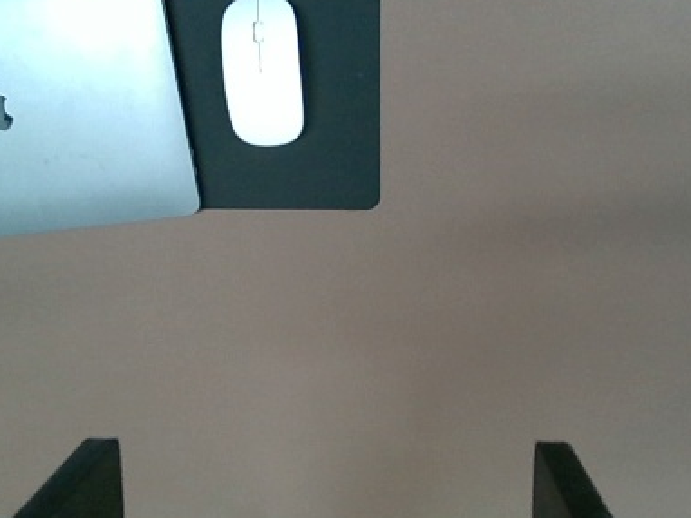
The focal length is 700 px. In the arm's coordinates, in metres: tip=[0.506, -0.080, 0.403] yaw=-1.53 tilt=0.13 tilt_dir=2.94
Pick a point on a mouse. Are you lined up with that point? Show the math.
Mouse: at (259, 24)
Where the gripper would land: (374, 180)
Gap right in the picture ≈ -0.084 m
Gap up in the picture ≈ 0.122 m
Picture right, in the arm's axes = (cos(yaw), sin(yaw)) = (cos(-1.53), sin(-1.53)) = (0.041, -0.999)
Picture up, in the arm's axes = (-sin(yaw), cos(yaw)) = (0.999, 0.041)
Move = gap right × picture right + gap up × picture up = -0.084 × (0.041, -0.999) + 0.122 × (0.999, 0.041) = (0.118, 0.089) m
New position = tip + move = (0.506, -0.080) + (0.118, 0.089) = (0.624, 0.009) m
Distance to move = √(0.118² + 0.089²) = 0.148 m
Lined up (within 0.02 m)? 0.148 ≥ 0.02, so no
